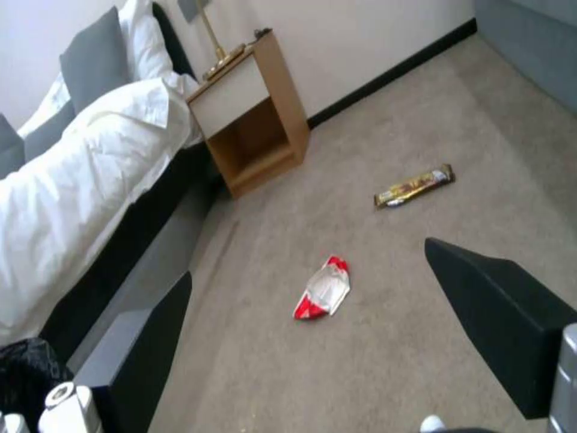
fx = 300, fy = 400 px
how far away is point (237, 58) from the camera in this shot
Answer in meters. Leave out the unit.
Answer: 1.304
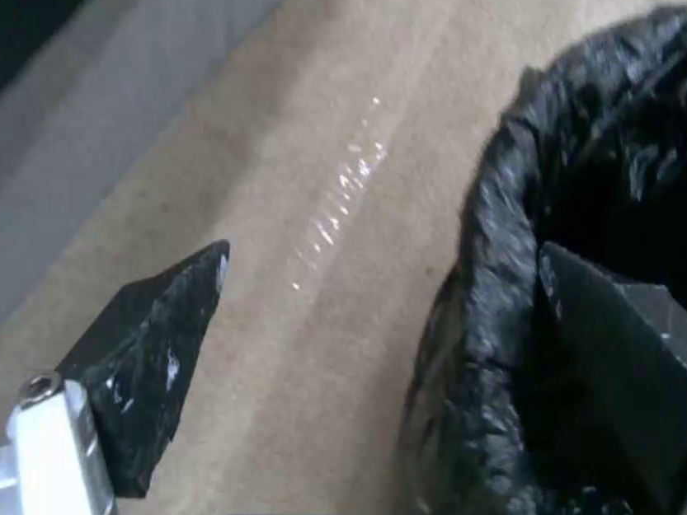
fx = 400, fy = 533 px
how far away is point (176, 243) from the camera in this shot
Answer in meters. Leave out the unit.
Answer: 0.417
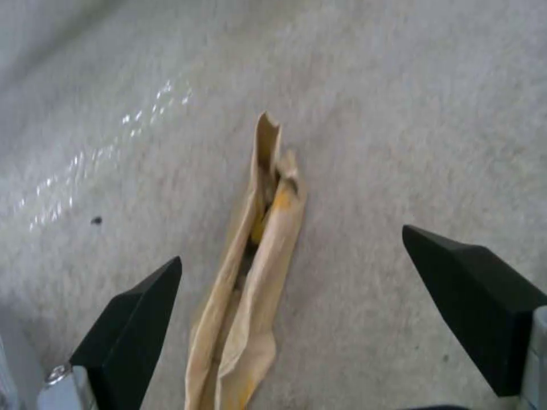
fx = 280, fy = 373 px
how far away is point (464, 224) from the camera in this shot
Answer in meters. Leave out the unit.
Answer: 0.255
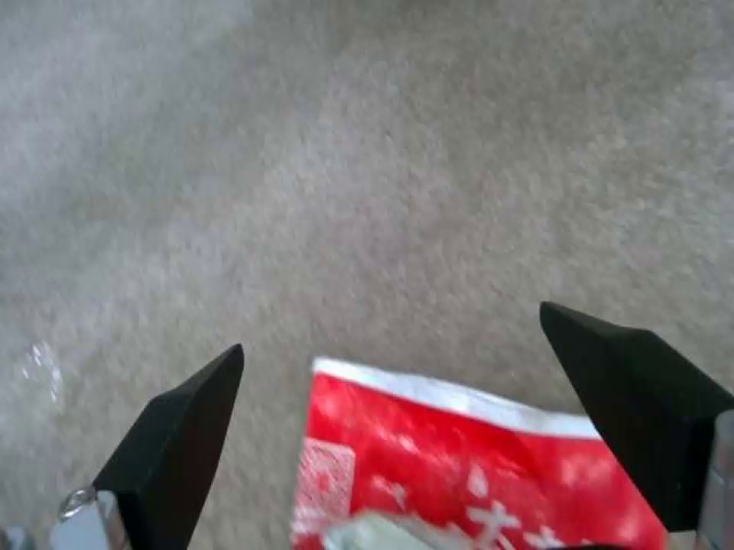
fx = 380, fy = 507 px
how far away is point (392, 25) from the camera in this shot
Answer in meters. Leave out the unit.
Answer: 0.287
